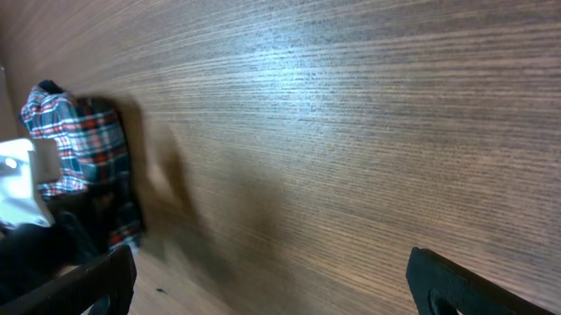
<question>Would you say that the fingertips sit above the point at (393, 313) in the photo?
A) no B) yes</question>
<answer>B</answer>
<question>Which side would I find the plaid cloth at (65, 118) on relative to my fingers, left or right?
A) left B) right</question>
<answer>A</answer>
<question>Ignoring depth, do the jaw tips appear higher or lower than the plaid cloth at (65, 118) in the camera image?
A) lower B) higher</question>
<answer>A</answer>
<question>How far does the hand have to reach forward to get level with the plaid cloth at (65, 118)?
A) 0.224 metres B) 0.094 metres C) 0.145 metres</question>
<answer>A</answer>
